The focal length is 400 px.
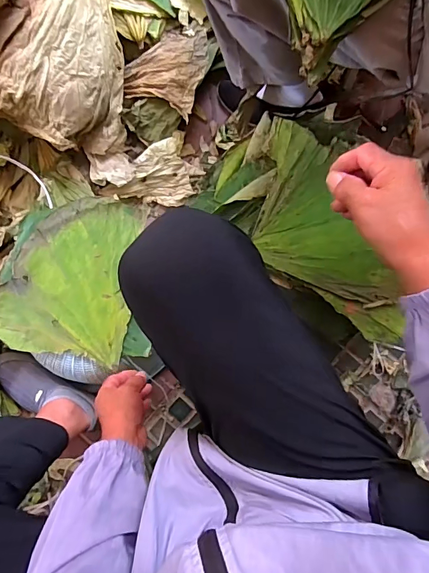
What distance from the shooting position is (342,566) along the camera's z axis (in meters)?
0.220

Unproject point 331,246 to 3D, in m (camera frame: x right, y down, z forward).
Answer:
(0.210, -0.070, 0.718)

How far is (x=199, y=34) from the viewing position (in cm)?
82.4

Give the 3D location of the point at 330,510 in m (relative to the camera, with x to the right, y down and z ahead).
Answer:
(0.106, 0.204, 0.367)

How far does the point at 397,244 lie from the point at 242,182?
44.7 centimetres

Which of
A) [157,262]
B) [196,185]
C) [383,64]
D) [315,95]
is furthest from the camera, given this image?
[196,185]

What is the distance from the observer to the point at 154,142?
877mm

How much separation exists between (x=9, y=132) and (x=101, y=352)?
1.637 feet

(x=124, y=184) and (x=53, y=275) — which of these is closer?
(x=53, y=275)

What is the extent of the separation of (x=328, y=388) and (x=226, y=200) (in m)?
0.458

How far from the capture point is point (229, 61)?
2.320 feet

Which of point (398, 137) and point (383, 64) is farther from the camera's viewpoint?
point (398, 137)

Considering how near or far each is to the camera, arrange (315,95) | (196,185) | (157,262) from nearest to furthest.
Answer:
(157,262)
(315,95)
(196,185)

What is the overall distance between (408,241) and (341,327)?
440 millimetres

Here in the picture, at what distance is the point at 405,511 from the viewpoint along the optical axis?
369 mm

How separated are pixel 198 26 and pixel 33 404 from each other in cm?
85.4

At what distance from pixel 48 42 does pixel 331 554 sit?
2.826ft

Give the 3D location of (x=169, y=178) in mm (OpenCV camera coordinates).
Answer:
(-100, -238, 887)

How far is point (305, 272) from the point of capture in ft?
2.403

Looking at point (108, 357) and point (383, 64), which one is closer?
point (383, 64)

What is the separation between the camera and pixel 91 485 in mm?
456

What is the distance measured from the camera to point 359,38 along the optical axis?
1.826 ft

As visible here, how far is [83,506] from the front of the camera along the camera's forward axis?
427mm
